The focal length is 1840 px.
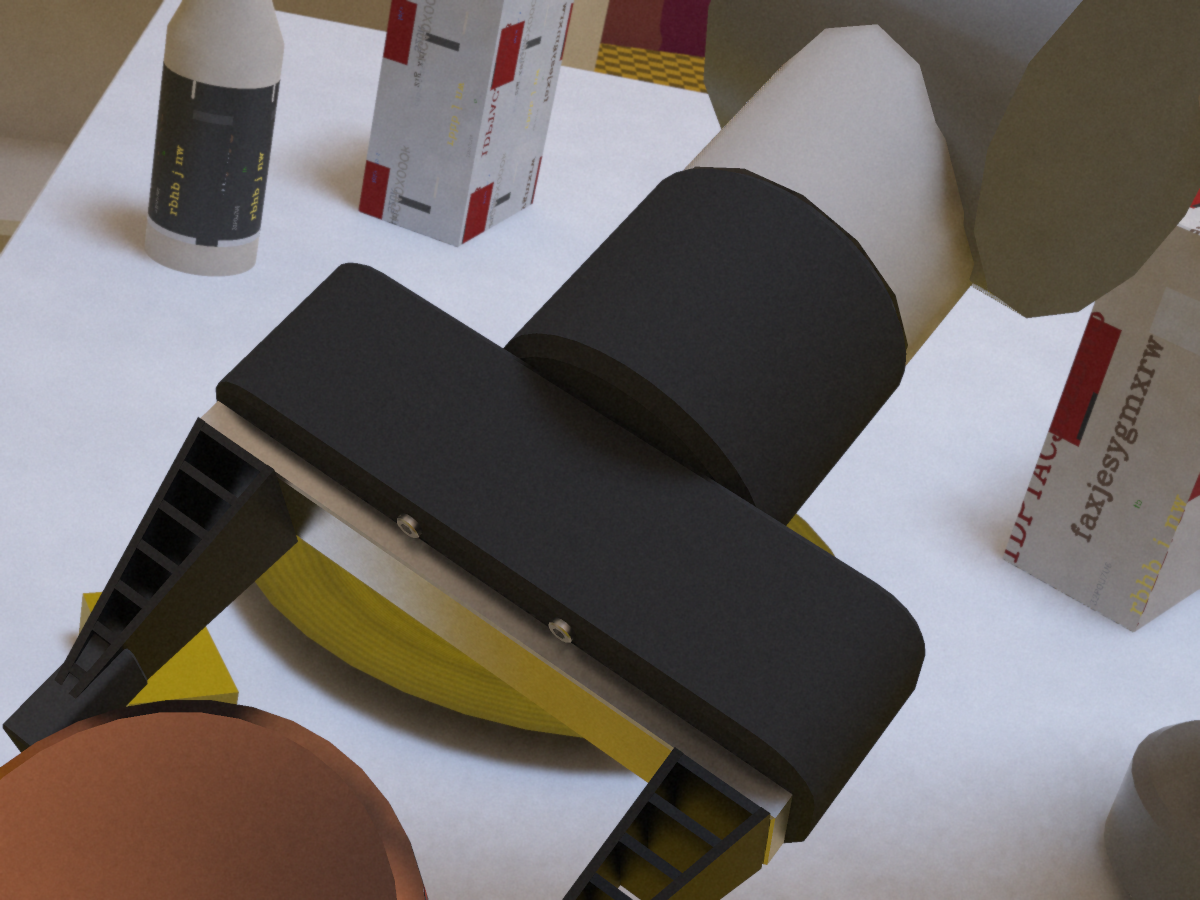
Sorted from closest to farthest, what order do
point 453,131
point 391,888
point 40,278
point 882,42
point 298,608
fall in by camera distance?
point 391,888 → point 882,42 → point 298,608 → point 40,278 → point 453,131

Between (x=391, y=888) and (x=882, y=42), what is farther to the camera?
(x=882, y=42)

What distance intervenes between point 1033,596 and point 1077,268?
38.2 centimetres

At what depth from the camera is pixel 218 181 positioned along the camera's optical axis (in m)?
0.830

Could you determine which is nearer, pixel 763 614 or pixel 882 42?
pixel 763 614

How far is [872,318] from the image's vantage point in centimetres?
34.0

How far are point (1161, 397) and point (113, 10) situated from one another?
4.822 feet

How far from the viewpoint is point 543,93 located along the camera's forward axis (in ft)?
3.215

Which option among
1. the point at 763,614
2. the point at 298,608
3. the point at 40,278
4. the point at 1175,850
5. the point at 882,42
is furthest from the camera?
the point at 40,278

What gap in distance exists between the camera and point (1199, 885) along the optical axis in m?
0.553

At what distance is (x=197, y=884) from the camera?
287 millimetres

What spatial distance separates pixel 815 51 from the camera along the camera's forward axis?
0.370m

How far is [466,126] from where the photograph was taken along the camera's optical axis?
0.919m

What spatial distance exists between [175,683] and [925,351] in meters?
0.516

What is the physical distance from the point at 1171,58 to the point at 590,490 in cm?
15.0

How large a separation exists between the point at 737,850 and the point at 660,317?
0.306 feet

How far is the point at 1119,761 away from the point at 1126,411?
0.142m

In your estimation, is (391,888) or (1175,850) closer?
(391,888)

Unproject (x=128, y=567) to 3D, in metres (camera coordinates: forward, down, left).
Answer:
(0.327, 0.021, 0.084)

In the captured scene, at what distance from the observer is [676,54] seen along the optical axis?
13.100 feet

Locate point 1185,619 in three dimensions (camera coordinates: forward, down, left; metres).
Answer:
(0.754, 0.069, -0.240)

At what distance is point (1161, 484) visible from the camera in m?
0.712

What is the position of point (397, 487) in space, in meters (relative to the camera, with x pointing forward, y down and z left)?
(0.322, 0.007, 0.035)
